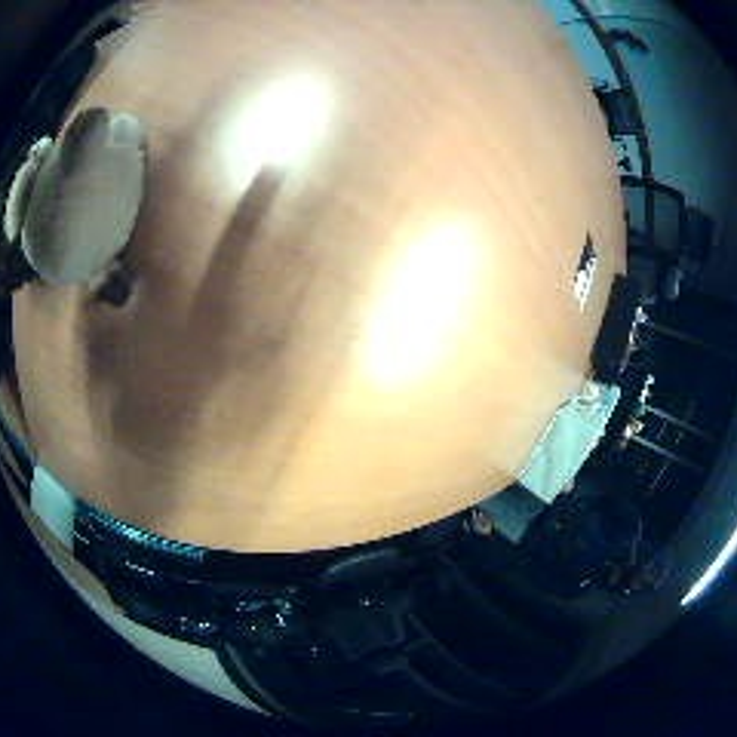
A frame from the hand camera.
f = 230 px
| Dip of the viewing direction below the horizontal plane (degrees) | 51 |
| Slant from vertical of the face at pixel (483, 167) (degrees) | 90 |
